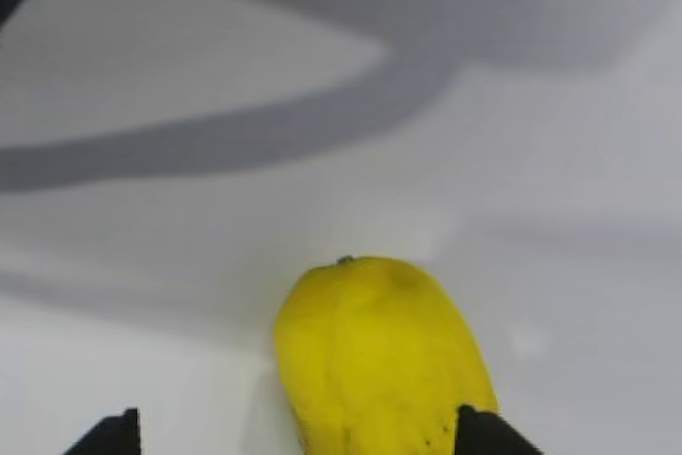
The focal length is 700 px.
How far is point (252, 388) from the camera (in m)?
0.183
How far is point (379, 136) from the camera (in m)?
0.196
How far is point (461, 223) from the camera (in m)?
0.203
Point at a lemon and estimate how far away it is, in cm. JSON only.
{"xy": [378, 355], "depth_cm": 14.3}
